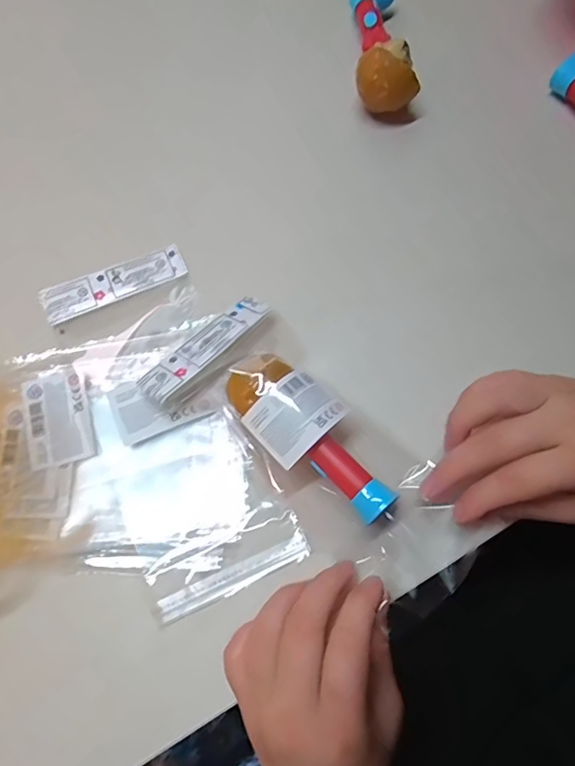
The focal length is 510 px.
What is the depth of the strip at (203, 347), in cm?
32.9
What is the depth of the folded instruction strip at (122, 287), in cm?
35.6
